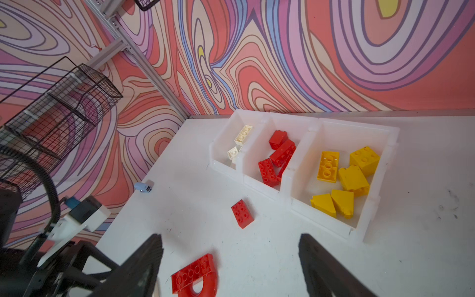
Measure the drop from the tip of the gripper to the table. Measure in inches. 10.4 inches
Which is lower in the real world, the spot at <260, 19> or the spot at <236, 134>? The spot at <236, 134>
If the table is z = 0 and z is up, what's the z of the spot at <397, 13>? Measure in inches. 6.8 inches
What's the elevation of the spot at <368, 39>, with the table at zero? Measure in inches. 5.7 inches
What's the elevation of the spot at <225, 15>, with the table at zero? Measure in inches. 11.1 inches
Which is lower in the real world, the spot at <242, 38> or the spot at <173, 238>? The spot at <173, 238>
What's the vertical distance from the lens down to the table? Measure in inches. 14.0 inches
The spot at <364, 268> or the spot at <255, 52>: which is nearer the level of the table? The spot at <364, 268>
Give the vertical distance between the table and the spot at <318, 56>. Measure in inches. 5.3 inches
